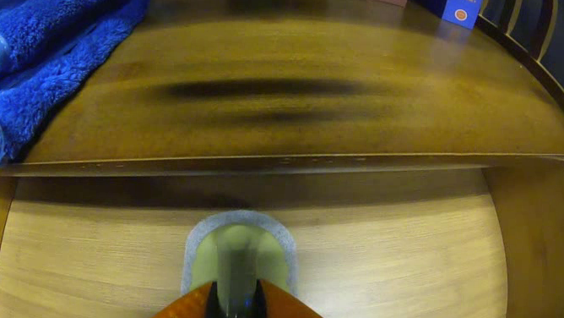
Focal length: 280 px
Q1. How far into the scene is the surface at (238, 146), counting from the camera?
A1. 8.7 centimetres

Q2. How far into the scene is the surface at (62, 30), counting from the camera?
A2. 8.7 centimetres

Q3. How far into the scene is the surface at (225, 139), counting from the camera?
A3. 8.9 centimetres

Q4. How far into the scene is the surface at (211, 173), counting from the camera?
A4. 8.9 centimetres

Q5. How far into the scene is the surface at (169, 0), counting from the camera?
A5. 17.6 centimetres

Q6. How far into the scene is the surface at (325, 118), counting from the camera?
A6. 9.7 centimetres

